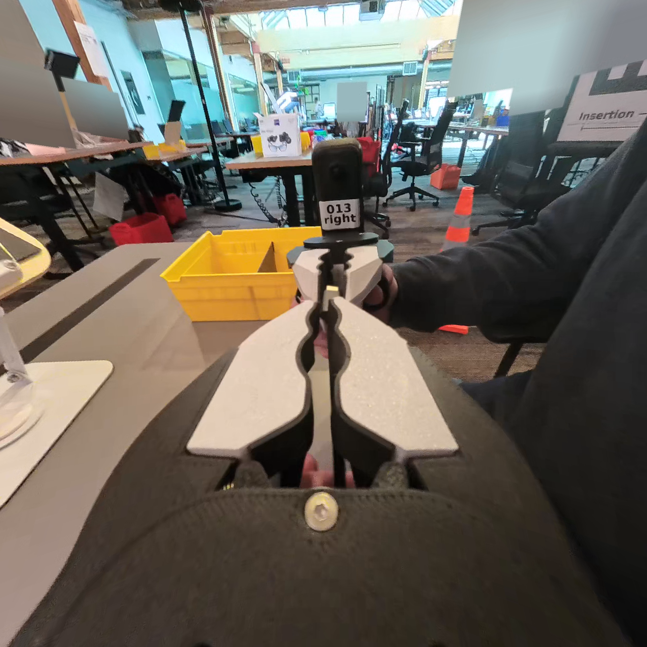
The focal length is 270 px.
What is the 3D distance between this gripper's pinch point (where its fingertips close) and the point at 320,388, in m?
0.251

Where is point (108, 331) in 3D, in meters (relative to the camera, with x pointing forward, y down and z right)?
(0.499, 0.015, -0.396)

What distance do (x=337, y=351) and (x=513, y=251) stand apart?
13.63 inches

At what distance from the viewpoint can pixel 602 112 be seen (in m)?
0.480

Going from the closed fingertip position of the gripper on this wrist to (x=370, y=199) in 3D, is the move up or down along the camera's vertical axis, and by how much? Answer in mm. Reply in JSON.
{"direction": "up", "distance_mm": 1701}

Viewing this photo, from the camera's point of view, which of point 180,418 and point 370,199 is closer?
point 180,418

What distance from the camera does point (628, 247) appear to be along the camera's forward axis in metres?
0.207

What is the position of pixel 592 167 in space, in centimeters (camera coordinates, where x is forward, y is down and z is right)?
(253.2, -145.4, 251.3)

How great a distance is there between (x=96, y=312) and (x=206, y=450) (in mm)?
658

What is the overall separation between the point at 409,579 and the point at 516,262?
38.8 centimetres

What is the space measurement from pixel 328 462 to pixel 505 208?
3953mm

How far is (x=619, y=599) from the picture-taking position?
17.2cm

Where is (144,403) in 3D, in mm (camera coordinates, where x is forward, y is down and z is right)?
(367, 109, -242)

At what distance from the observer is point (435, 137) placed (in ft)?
10.073

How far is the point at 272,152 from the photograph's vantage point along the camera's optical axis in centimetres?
180.0

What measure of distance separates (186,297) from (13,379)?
9.84 inches

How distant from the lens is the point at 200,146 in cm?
369.8

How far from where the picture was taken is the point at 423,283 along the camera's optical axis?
32.7 cm

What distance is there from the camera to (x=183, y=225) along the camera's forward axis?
3333mm

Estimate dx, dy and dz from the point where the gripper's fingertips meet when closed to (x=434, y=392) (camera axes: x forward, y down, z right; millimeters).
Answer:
(-65, 30, 31)

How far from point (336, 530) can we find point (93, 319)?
0.668m

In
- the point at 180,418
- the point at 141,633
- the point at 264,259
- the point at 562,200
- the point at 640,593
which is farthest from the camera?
the point at 264,259

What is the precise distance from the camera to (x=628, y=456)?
0.177 m

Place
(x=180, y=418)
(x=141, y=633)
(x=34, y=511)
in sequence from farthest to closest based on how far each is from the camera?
(x=34, y=511), (x=180, y=418), (x=141, y=633)

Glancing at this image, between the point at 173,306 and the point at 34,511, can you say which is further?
the point at 173,306

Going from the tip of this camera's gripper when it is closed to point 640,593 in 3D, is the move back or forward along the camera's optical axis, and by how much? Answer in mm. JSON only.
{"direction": "forward", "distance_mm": 20}
